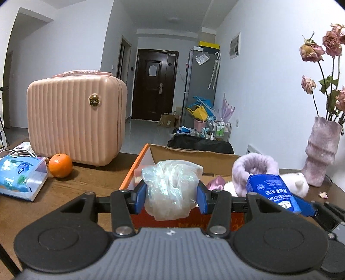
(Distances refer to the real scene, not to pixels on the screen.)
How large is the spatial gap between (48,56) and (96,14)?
122.0 centimetres

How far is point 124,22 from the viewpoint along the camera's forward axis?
8.666 feet

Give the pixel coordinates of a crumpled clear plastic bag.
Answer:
(171,189)

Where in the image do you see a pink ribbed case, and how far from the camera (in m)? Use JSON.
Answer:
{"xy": [75, 120], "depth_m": 0.344}

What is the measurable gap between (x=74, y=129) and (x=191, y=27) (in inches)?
165.68

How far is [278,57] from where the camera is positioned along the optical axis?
0.91 meters

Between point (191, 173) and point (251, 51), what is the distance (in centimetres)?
180.0

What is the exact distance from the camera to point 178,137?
120.2 cm

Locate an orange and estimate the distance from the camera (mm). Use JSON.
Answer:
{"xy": [60, 165], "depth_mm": 306}

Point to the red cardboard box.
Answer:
(138, 168)

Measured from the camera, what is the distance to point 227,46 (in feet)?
7.15

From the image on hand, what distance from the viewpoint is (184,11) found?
2492mm

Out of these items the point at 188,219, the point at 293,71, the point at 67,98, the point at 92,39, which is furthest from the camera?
the point at 92,39

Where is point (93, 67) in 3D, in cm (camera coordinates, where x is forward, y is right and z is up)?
(220.2, -128.9, 126.8)

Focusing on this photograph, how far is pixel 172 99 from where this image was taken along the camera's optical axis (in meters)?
4.60

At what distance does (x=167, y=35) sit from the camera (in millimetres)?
3839

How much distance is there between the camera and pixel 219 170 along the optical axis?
1.430ft

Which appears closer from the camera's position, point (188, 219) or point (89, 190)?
point (188, 219)

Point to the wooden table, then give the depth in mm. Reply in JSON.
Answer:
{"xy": [90, 183], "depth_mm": 330}

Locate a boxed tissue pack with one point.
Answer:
(20,179)

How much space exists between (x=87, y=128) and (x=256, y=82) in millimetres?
1502

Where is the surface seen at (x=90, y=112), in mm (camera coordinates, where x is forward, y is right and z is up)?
(340, -190, 73)

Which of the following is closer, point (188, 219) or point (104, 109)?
point (188, 219)
